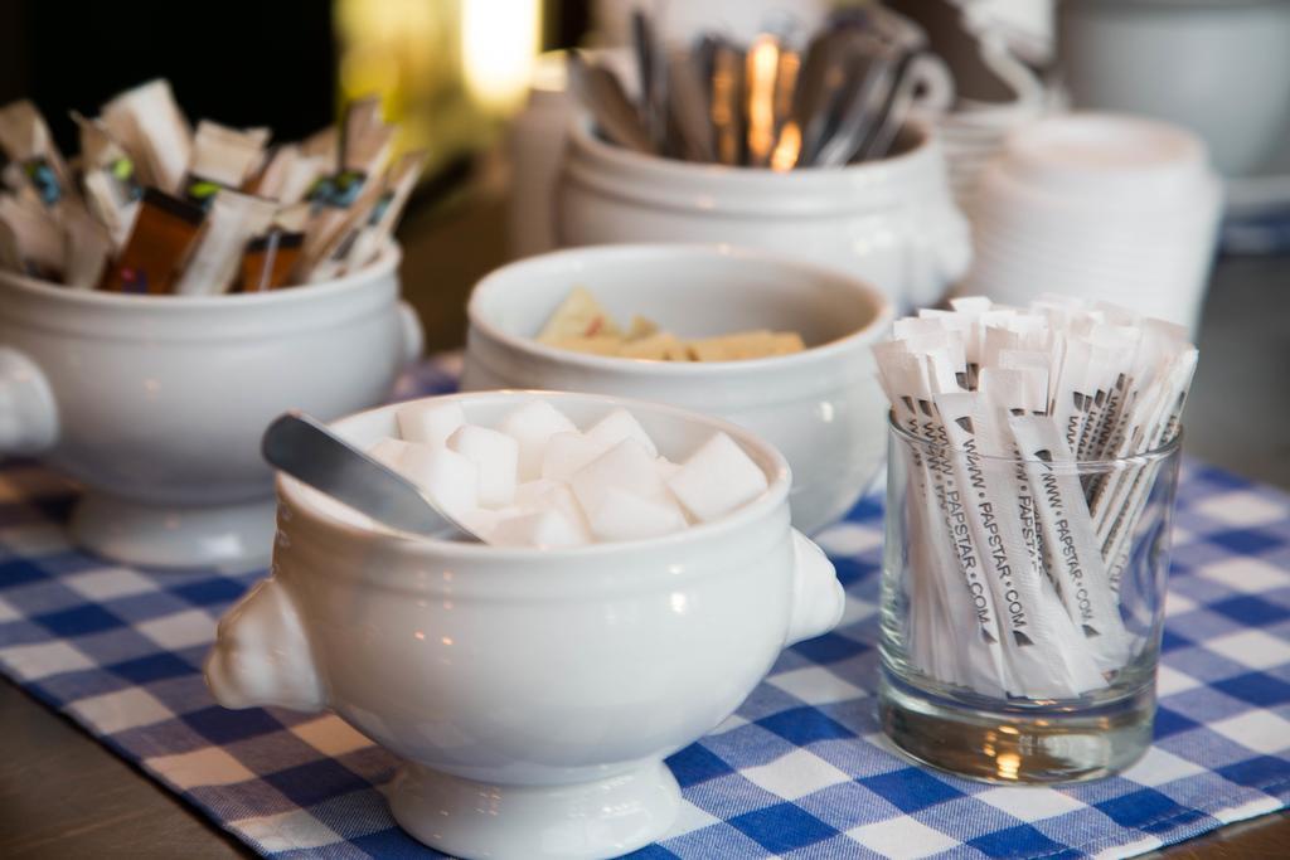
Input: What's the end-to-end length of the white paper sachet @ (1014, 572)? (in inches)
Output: Around 3.0 inches.
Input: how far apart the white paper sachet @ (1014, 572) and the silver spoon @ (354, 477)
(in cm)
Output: Around 16.2 centimetres.
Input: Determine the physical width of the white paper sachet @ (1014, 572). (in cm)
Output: Around 1.3 centimetres.
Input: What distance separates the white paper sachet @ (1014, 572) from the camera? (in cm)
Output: Around 61.6 centimetres.
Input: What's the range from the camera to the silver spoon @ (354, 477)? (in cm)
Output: Around 56.2 centimetres.
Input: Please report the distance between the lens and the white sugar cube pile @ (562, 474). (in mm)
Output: Around 605 millimetres.
